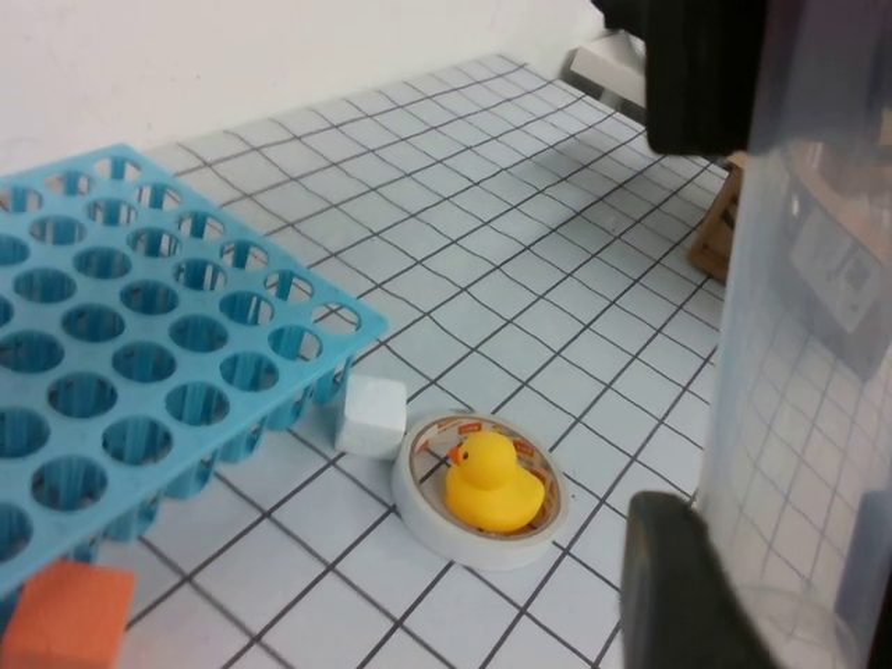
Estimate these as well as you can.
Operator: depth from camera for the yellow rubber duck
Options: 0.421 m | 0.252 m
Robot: 0.421 m
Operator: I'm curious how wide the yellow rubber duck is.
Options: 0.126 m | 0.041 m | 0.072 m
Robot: 0.041 m
